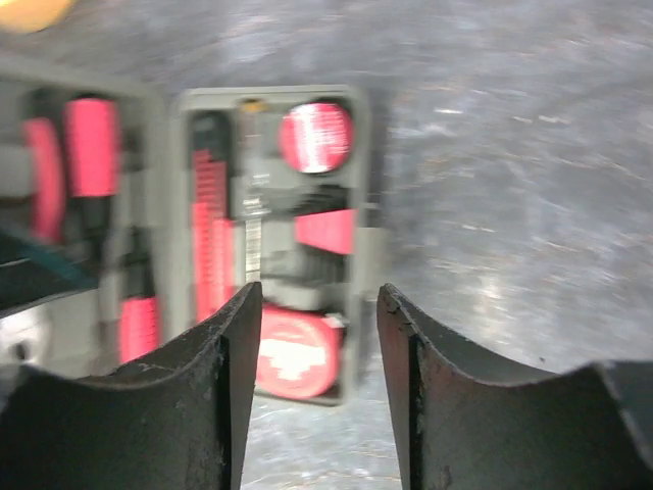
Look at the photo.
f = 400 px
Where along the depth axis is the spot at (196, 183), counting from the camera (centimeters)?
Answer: 26.7cm.
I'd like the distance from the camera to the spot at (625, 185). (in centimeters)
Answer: 22.7cm.
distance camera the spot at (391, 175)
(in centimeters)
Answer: 26.0cm.
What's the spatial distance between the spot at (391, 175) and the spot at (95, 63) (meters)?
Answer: 0.251m.
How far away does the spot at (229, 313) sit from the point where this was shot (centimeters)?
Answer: 11.3cm.
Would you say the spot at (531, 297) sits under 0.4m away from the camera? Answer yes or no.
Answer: Yes.
